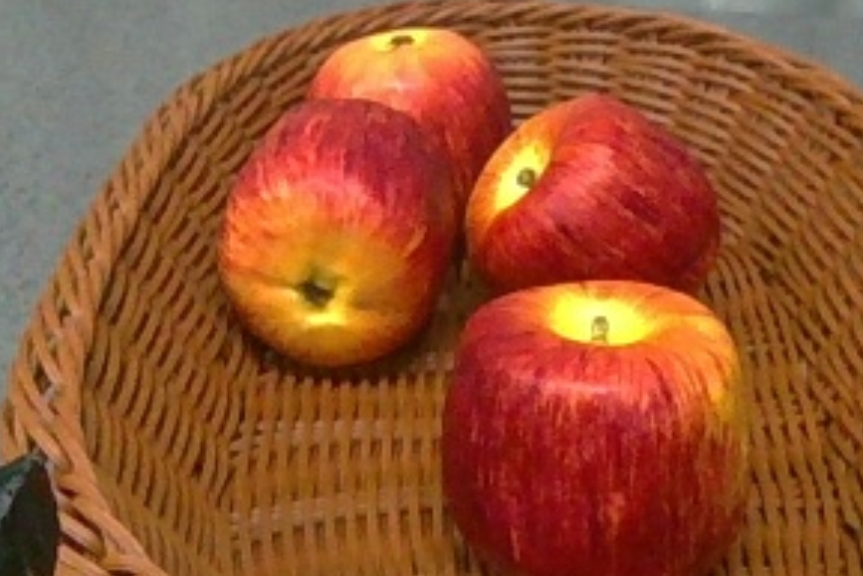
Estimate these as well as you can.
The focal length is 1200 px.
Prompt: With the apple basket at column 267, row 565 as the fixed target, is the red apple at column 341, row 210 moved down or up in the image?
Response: down

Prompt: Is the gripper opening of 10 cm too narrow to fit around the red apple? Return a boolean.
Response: false

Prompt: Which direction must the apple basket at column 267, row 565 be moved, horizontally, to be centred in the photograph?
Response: right

